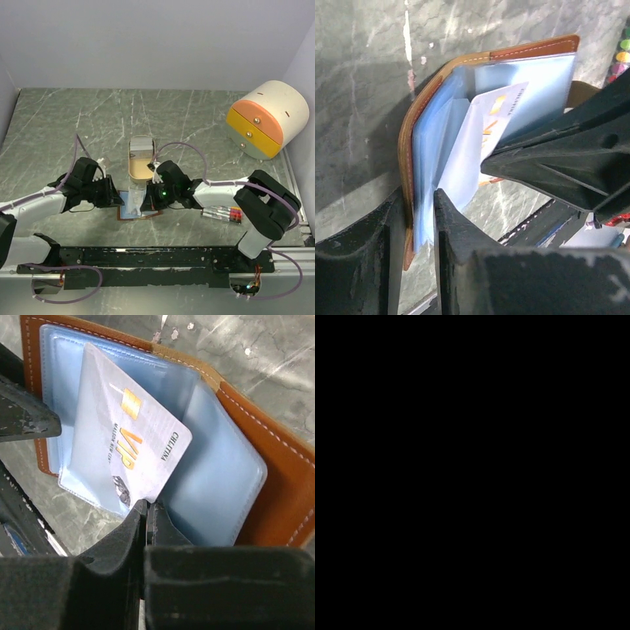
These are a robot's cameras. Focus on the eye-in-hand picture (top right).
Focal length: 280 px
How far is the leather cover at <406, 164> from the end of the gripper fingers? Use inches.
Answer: approximately 0.9in
